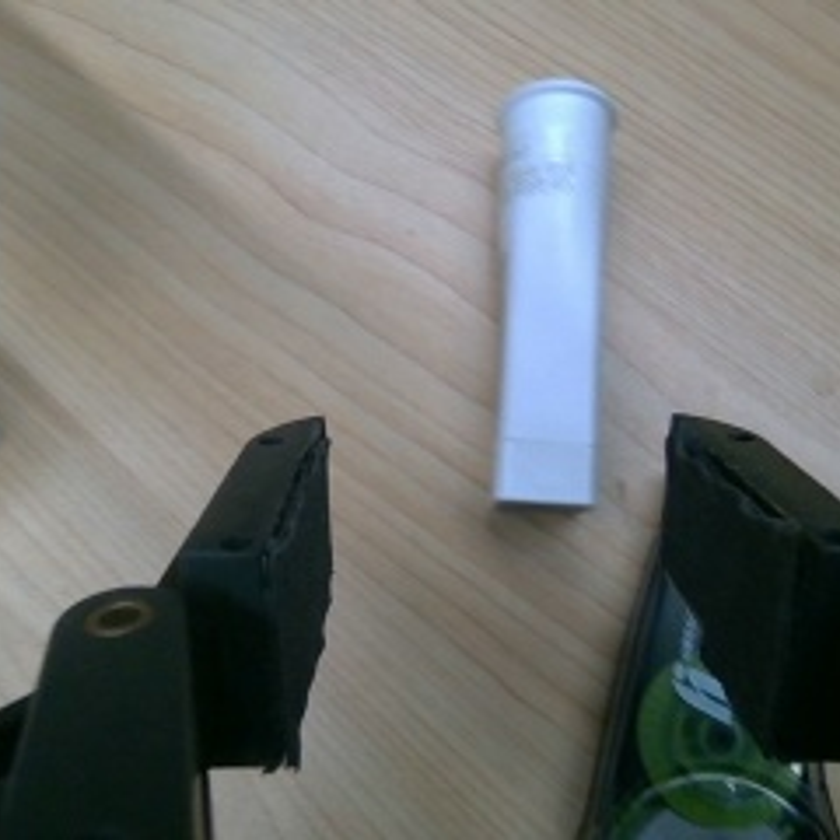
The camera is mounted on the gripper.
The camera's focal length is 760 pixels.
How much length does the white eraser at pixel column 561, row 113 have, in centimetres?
~8.8 centimetres

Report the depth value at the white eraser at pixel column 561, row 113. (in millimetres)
~158 millimetres

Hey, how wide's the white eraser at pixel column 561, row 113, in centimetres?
~1.9 centimetres

